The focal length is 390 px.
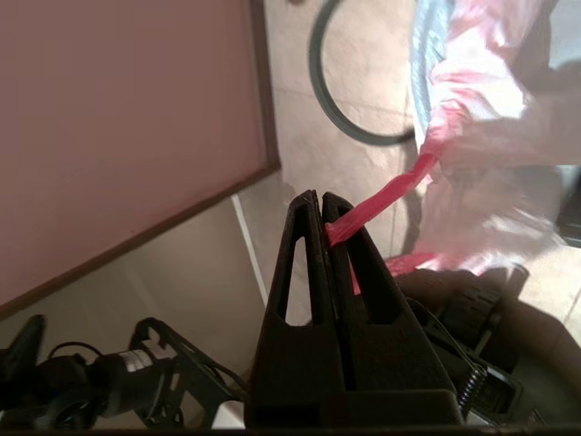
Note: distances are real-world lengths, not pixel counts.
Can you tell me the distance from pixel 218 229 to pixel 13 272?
1.920ft

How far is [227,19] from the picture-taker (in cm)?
67.0

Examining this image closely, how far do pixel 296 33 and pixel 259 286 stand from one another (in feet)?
2.717

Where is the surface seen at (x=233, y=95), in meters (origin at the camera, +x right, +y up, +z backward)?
(-0.108, 0.232, -0.733)

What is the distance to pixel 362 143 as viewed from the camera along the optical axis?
706 millimetres

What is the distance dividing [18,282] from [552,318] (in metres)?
0.822

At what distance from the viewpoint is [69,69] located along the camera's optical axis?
1.718ft

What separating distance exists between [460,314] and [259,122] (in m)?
0.520

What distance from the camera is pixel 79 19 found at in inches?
20.10

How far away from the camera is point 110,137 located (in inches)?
23.52

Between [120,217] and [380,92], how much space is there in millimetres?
487

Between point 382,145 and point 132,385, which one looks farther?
point 382,145

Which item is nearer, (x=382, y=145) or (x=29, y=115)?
(x=29, y=115)

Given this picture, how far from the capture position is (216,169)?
2.526 feet

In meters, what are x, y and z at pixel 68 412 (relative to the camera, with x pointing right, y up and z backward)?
(-0.268, -0.234, -0.460)

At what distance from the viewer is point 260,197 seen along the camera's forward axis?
1.008m

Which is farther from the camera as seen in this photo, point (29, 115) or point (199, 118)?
point (199, 118)

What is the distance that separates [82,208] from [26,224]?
8.0 centimetres

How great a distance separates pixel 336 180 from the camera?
792 mm

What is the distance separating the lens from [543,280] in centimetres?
58.0

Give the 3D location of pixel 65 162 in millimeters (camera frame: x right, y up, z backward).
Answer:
(-331, 81, -564)
